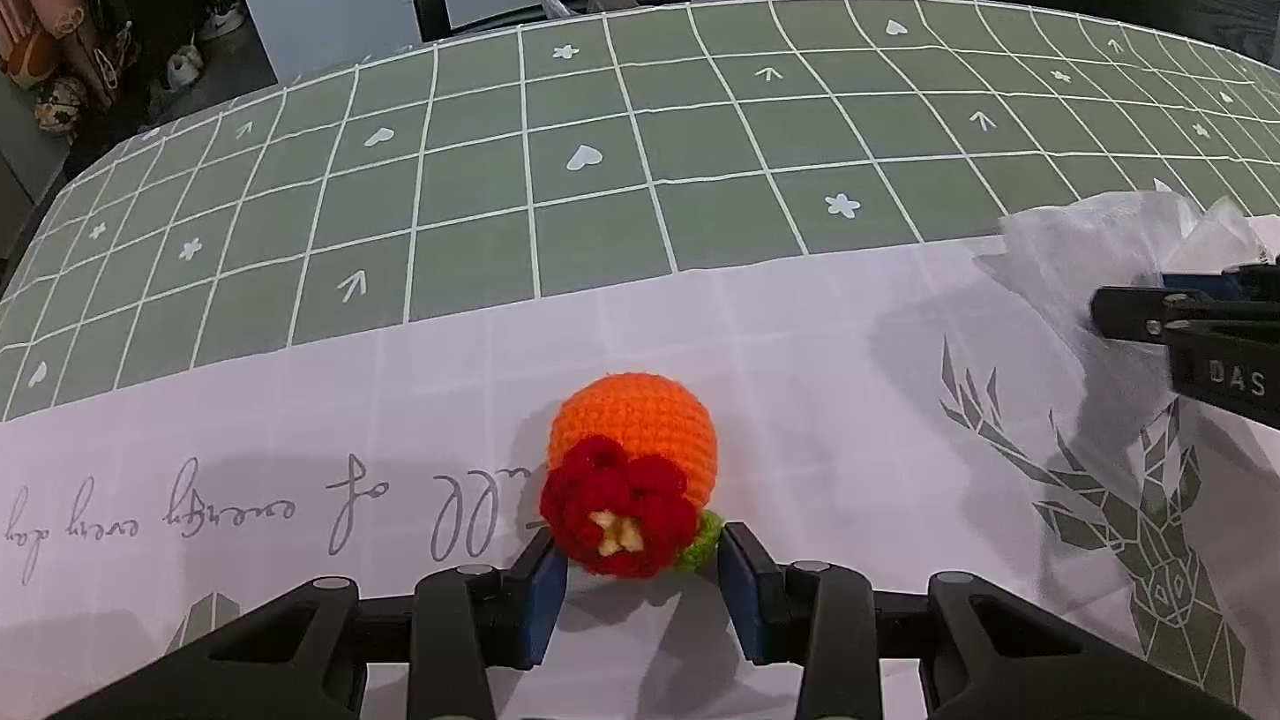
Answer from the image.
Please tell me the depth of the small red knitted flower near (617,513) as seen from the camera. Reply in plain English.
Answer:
The camera sees the small red knitted flower near (617,513) at a depth of 12.8 cm.
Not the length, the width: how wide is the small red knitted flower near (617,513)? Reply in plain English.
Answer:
The width across the small red knitted flower near (617,513) works out to 3.2 cm.
